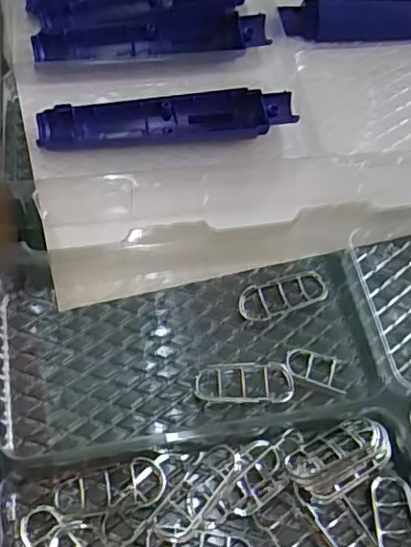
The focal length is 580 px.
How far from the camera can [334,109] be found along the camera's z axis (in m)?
0.412

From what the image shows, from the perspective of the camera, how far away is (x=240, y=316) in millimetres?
328

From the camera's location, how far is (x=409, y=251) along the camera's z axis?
1.180 feet

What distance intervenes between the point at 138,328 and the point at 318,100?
214 millimetres

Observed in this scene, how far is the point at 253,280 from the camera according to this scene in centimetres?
33.6

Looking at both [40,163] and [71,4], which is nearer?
[40,163]

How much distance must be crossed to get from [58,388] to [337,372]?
151 mm

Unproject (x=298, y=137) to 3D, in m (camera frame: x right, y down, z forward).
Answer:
(0.063, -0.093, 0.398)

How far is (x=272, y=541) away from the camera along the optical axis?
0.903 feet

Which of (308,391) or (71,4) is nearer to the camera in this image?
(308,391)

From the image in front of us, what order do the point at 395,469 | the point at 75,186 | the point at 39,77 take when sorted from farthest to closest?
the point at 39,77 > the point at 75,186 > the point at 395,469

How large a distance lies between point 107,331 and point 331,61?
265 millimetres

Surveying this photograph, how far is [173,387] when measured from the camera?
1.007 ft

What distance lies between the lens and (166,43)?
0.422m

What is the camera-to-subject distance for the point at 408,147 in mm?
395

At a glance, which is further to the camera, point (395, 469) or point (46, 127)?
point (46, 127)

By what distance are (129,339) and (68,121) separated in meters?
0.153

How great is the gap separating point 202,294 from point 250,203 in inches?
2.91

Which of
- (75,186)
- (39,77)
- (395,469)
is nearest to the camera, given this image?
(395,469)

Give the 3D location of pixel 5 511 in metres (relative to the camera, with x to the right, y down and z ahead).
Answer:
(-0.094, 0.112, 0.267)

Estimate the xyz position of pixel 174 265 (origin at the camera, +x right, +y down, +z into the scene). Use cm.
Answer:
(-1.8, -0.5, 33.6)

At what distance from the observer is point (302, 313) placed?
33.4 centimetres
